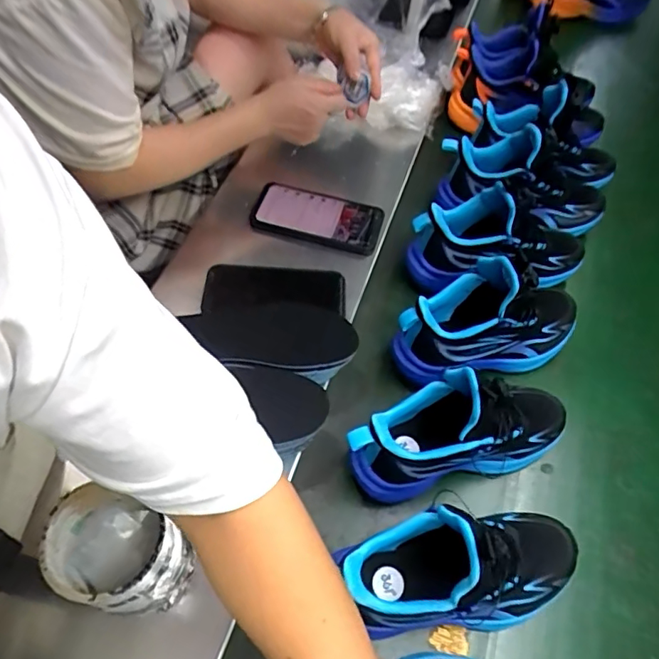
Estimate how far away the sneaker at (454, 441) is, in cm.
49.8
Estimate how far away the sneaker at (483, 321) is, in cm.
57.6
